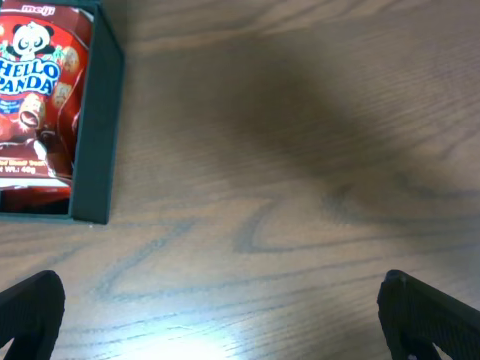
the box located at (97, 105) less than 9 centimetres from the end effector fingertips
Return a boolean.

false

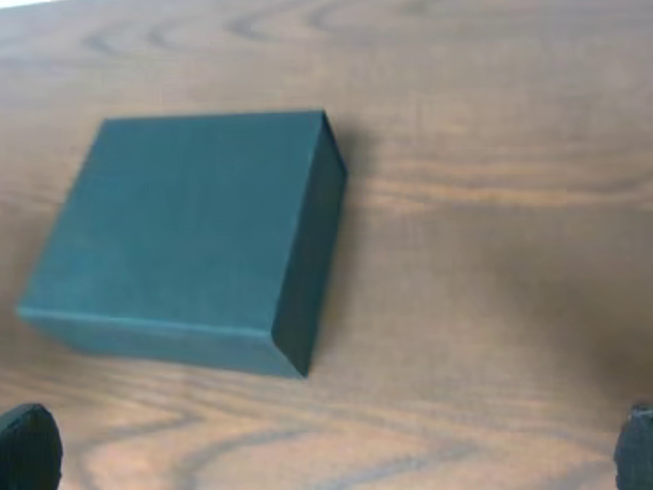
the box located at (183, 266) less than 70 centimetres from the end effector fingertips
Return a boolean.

true

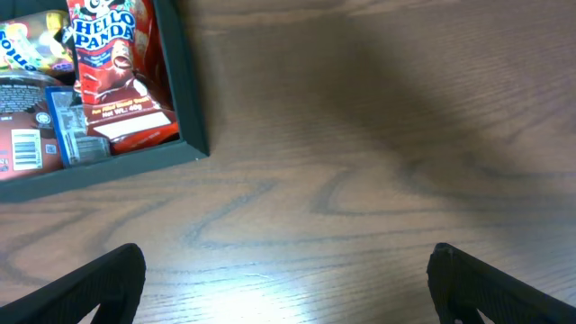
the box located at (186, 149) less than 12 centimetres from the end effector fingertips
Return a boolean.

false

